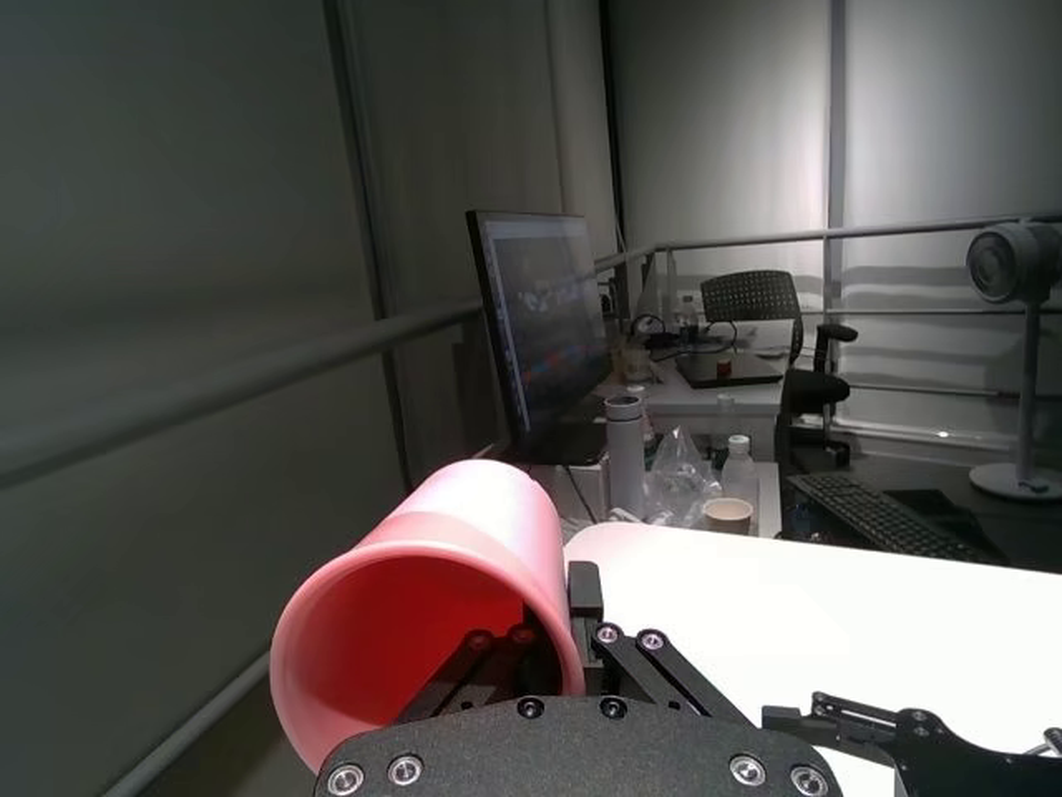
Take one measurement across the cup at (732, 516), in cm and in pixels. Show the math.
Physical size ≈ 6.5 cm
Edges: (706, 516), (750, 516)
Size in pixels = 750 − 706 = 44 px
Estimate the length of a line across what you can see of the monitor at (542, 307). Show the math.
Physical size ≈ 35.7 cm
Edges: (525, 215), (563, 411)
Size in pixels = √((563 − 525)² + (411 − 215)²) = 200 px
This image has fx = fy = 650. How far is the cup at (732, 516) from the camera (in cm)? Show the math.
Distance from the camera = focal length × physical size ÷ size in pixels = 650 × 6.5 ÷ 44 = 96.0 cm
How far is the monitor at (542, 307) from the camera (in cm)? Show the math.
Distance from the camera = focal length × physical size ÷ size in pixels = 650 × 35.7 ÷ 200 = 116.0 cm
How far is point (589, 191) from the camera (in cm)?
289.4
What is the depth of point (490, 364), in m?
1.365
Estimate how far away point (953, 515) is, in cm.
114.0
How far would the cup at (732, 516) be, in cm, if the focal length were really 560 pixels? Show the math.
Distance from the camera = focal length × physical size ÷ size in pixels = 560 × 6.5 ÷ 44 = 82.7 cm
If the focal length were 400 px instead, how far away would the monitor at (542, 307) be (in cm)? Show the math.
Distance from the camera = focal length × physical size ÷ size in pixels = 400 × 35.7 ÷ 200 = 71.4 cm
